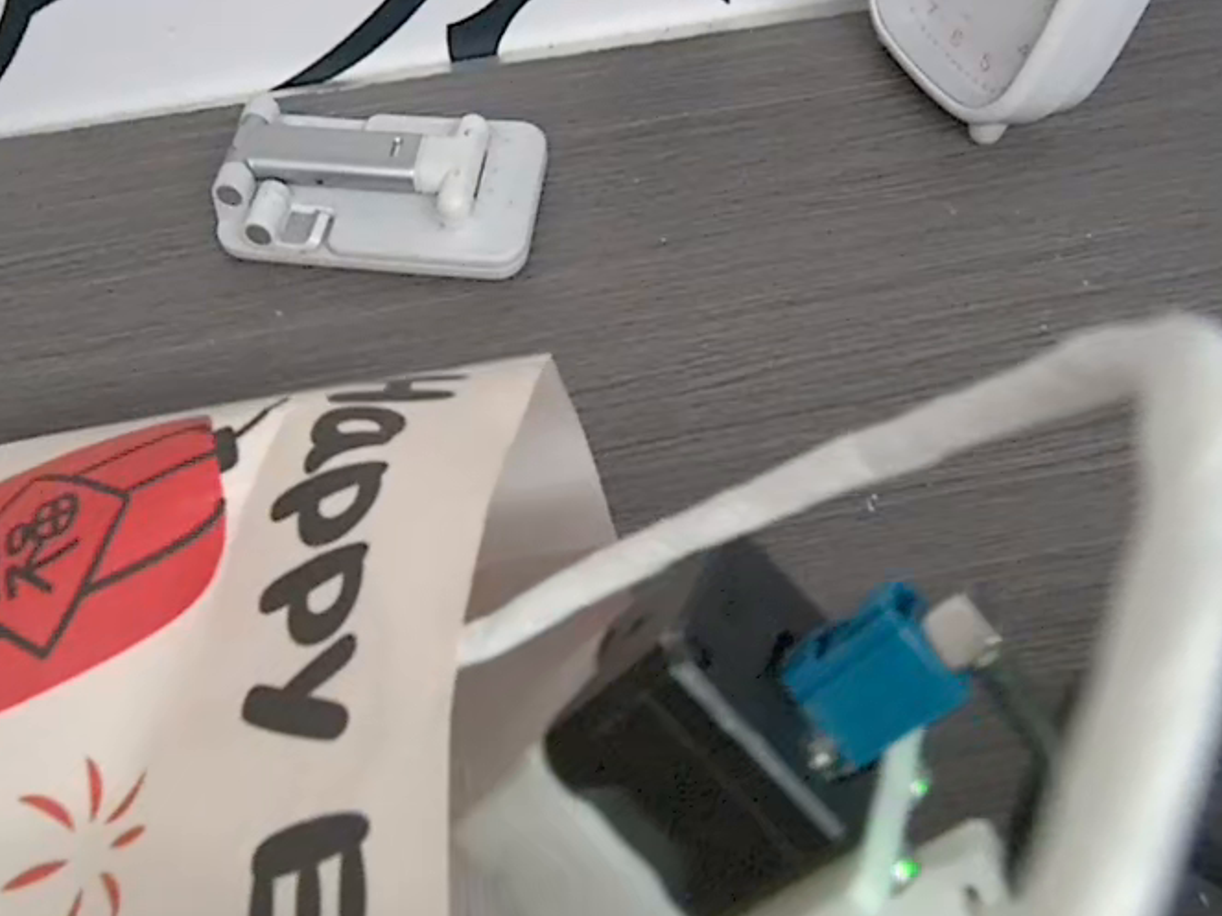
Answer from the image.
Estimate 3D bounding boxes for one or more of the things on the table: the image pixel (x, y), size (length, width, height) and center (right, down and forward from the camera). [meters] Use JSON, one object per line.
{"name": "white plastic holder", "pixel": [378, 192], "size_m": [0.111, 0.054, 0.029], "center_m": [-0.081, -0.083, 0.423]}

